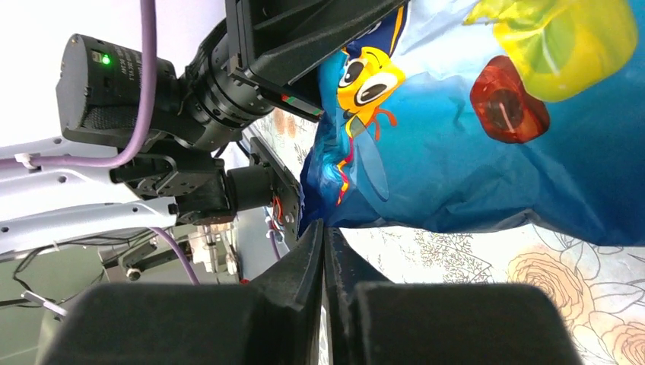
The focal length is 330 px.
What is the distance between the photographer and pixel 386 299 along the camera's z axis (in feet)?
0.11

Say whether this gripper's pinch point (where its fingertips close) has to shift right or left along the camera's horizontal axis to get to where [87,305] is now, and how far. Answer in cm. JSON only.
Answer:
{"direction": "left", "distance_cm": 2.3}

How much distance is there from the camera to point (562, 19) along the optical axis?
0.09 metres

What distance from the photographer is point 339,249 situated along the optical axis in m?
0.10

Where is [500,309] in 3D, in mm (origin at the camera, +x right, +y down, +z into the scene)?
(17, 12, 31)

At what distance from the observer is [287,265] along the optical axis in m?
0.09

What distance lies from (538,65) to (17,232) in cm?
42.4

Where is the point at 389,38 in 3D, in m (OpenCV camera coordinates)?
(0.026, -0.062, 0.136)

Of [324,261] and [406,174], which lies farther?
[406,174]

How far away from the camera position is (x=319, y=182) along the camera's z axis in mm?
151

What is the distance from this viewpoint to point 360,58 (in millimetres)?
146

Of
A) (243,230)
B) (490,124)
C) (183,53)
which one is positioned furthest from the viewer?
(243,230)

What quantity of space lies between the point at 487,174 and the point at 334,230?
0.06m

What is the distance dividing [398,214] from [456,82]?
5.4 cm

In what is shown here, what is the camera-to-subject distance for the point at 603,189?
0.10 metres

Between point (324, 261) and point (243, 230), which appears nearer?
point (324, 261)

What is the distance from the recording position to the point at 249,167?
47.2cm

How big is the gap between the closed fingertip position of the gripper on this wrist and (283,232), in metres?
0.36

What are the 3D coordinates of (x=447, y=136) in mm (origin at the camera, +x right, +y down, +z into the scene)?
(44, -18, 119)

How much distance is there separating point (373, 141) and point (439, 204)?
0.04m

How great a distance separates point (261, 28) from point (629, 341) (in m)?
0.21

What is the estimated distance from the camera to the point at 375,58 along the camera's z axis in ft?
0.46

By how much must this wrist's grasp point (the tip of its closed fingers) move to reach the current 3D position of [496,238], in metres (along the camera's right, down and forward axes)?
(0.095, 0.010, 0.031)

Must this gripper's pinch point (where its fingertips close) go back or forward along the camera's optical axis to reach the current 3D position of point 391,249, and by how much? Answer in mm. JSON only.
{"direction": "forward", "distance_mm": 120}

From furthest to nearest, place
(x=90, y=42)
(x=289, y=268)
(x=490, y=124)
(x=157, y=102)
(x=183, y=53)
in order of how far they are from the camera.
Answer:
(x=183, y=53), (x=157, y=102), (x=90, y=42), (x=490, y=124), (x=289, y=268)

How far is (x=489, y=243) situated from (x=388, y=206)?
0.288 feet
